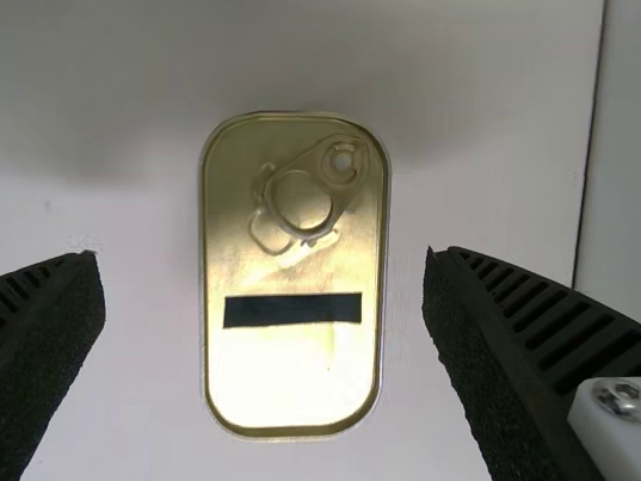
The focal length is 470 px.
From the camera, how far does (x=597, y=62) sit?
196 mm

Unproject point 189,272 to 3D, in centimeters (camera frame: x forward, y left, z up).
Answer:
(18.4, 5.2, -1.3)

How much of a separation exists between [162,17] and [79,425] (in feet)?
0.539

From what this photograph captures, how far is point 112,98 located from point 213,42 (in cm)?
4.3

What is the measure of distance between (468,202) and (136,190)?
0.133 meters

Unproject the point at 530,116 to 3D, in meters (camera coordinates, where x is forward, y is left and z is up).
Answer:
(0.195, -0.086, 0.051)

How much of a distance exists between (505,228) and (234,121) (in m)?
0.121

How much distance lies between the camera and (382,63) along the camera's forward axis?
182 mm

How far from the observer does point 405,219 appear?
194mm

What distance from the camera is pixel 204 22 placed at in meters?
0.170

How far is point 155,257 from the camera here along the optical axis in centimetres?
18.1

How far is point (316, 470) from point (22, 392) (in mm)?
158

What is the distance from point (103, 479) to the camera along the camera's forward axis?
19.2 centimetres

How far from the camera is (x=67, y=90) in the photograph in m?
0.166

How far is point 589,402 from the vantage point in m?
0.063

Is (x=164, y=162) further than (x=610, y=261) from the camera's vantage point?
No

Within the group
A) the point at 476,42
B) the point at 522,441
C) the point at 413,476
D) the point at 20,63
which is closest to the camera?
the point at 522,441

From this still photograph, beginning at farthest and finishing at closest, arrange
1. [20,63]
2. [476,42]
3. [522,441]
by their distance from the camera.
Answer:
[476,42], [20,63], [522,441]

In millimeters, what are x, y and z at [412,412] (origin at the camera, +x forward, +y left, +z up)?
(209, -40, -76)

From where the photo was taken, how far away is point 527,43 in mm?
190

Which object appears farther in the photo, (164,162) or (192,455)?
(192,455)

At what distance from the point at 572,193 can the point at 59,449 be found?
240 mm

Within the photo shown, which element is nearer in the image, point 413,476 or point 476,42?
point 476,42
